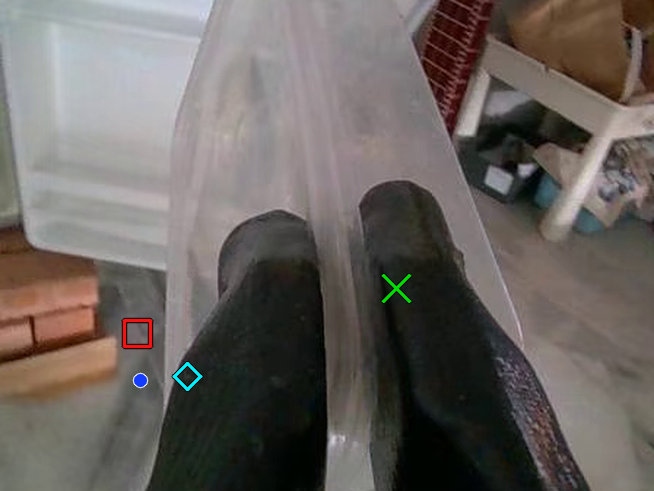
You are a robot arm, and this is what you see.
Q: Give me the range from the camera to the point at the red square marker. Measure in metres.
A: Approx. 1.06 meters
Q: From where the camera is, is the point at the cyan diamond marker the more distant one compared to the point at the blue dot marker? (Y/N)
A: N
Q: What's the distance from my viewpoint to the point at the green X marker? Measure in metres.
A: Approx. 0.07 meters
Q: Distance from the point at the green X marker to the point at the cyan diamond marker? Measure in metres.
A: Approx. 0.03 meters
